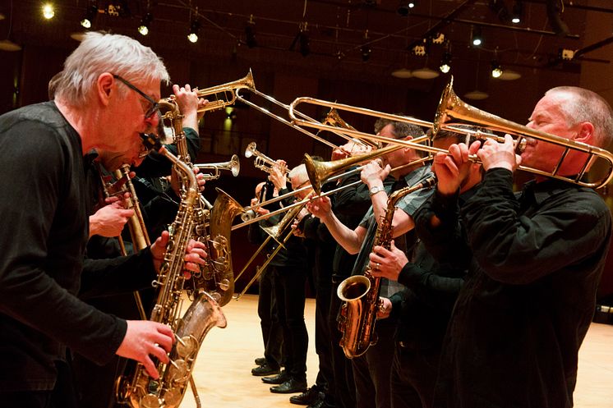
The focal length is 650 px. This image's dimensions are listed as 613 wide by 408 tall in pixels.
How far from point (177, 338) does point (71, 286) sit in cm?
54

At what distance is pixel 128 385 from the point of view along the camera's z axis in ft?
6.77

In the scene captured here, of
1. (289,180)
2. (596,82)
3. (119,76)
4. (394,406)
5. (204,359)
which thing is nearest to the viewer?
(119,76)

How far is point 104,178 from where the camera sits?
2701 mm

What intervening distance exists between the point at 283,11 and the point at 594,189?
36.7 feet

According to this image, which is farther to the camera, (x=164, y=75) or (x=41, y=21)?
(x=41, y=21)

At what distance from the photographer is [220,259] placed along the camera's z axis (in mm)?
3350

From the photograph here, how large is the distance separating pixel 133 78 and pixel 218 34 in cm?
1112

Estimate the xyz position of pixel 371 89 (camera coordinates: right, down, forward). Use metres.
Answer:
(1.37, -2.40, 13.55)

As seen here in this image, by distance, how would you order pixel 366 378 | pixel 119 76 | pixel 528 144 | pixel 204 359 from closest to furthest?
pixel 119 76, pixel 528 144, pixel 366 378, pixel 204 359

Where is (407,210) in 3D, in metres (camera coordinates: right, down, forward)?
(0.48, 0.03, 3.07)

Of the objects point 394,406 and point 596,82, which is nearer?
point 394,406

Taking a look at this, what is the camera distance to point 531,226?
6.34 feet

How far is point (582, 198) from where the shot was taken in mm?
1997

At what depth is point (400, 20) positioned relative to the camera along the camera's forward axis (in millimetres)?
12578

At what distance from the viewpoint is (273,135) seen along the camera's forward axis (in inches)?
504

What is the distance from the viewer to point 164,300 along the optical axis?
2229 millimetres

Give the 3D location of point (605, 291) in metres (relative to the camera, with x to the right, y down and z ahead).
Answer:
(5.49, 1.60, 11.86)

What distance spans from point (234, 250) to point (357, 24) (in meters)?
5.09

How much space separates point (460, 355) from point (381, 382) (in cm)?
103

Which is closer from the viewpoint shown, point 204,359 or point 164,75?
point 164,75

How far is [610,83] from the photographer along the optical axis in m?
11.0

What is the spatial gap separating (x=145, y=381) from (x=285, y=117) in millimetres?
10591
